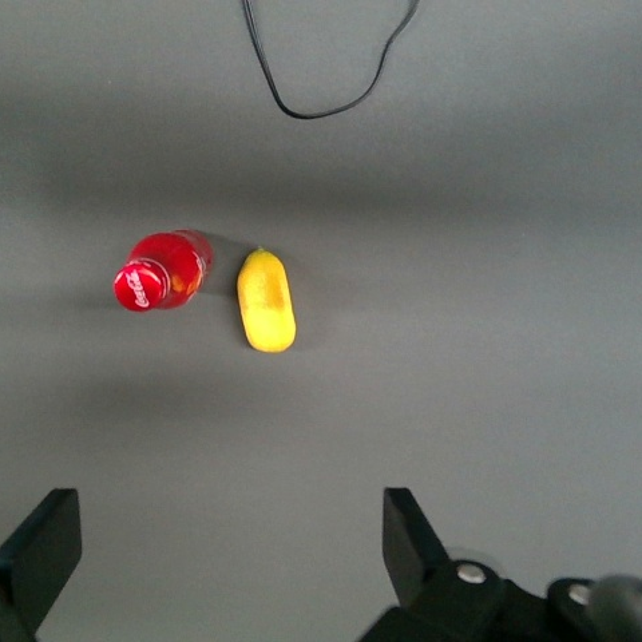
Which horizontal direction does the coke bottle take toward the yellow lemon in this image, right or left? right
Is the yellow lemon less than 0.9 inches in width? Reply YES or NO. NO
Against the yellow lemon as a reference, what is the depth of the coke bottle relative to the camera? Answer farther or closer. closer
